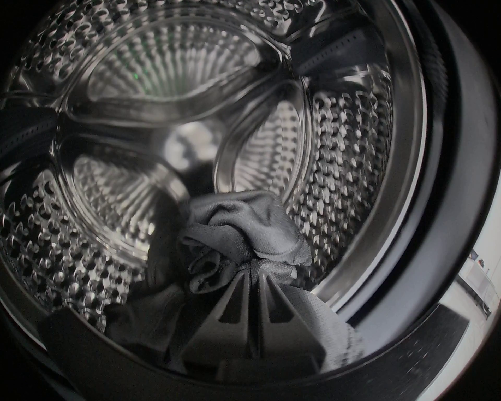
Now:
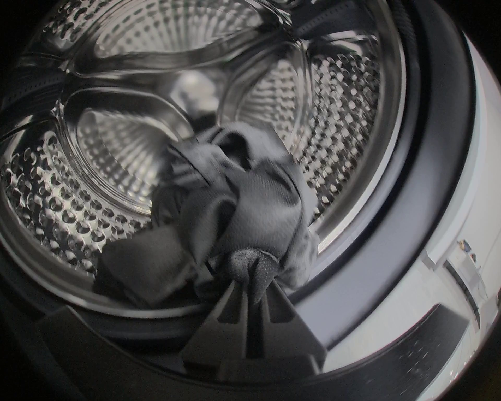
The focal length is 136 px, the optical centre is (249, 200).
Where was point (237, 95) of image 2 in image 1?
[234, 147]
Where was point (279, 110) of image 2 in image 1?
[279, 154]
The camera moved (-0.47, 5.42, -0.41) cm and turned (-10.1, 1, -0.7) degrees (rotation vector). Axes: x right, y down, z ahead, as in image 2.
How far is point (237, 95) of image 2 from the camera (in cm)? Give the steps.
Same point in image 1: (234, 147)
Lens distortion: too large to triangulate
Depth: about 18.5 cm
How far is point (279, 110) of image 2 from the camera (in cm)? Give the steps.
Same point in image 1: (279, 154)
Lens distortion: too large to triangulate
Depth: about 26.2 cm
